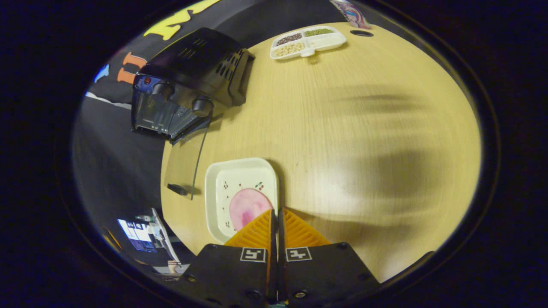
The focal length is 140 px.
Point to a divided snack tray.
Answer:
[306, 40]

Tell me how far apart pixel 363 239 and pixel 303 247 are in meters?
0.081

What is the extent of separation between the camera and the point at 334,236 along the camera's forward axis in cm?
11.0

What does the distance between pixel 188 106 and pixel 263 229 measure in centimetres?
23.1

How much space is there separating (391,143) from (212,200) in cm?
26.5

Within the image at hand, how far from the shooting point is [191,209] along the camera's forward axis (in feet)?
0.961

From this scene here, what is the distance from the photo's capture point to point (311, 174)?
5.53 inches

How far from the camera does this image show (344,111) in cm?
13.1

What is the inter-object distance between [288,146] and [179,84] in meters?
0.178

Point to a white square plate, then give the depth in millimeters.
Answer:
(240, 179), 192 millimeters

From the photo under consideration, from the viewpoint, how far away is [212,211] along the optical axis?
0.202 meters

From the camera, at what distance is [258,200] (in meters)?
0.164

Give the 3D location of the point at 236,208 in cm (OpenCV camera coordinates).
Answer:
(-5.6, 8.3, 18.1)

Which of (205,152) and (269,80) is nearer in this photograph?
(269,80)

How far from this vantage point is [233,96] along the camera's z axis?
0.210 meters

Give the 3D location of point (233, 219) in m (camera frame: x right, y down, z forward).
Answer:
(-0.061, 0.105, 0.178)

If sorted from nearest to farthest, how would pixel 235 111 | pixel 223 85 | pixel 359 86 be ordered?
pixel 359 86
pixel 223 85
pixel 235 111

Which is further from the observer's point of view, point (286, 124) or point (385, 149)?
point (286, 124)

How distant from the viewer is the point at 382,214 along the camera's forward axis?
0.089 metres

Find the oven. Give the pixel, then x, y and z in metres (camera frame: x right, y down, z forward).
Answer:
[188, 81], at (-0.120, -0.119, 0.135)
